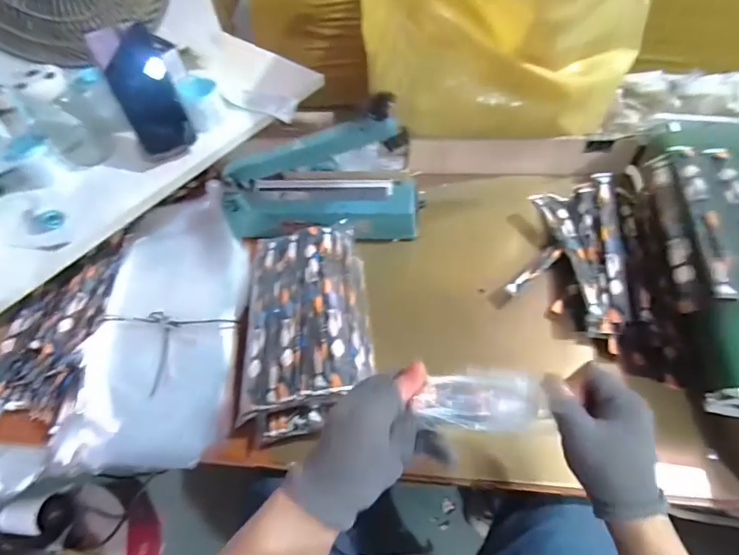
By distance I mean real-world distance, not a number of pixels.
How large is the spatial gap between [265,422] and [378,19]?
543mm

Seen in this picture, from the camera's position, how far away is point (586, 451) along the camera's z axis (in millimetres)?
324

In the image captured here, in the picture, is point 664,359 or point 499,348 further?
point 499,348

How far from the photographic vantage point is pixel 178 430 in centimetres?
52.4

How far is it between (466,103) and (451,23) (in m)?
0.121

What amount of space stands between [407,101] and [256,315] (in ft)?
1.308

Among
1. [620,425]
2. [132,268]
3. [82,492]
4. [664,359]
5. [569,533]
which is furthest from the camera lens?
[82,492]

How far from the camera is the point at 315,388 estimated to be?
17.65 inches

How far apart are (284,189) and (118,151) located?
0.906ft

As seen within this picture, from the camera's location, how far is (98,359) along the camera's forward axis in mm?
544

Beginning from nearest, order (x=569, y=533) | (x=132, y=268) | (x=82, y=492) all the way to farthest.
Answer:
1. (x=569, y=533)
2. (x=132, y=268)
3. (x=82, y=492)

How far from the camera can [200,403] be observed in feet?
1.772

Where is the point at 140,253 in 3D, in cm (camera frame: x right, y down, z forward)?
(-35.4, -3.8, 63.4)

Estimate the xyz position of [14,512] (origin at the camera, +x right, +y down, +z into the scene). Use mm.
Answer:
(-625, 413, 720)

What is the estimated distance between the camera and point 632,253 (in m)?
0.556

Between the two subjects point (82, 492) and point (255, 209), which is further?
point (82, 492)

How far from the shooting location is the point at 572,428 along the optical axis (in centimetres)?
33.3

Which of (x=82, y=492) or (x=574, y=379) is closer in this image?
(x=574, y=379)

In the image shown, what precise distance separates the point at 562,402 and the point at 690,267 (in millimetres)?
275

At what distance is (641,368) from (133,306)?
69.1 cm

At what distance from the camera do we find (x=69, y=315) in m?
0.575

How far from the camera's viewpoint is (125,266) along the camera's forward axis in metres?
0.619

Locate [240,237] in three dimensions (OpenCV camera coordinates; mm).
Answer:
(-202, -63, 643)
